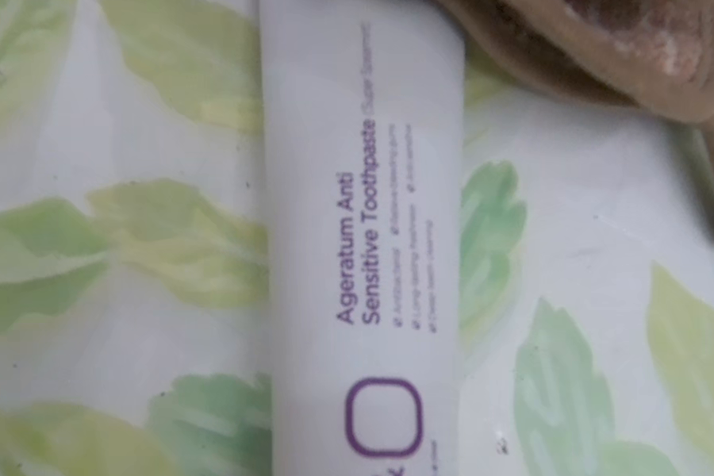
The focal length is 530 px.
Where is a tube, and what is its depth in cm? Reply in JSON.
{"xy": [358, 50], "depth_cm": 10.4}
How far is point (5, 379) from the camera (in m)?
0.096
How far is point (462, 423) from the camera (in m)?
0.105
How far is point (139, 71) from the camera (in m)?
0.107
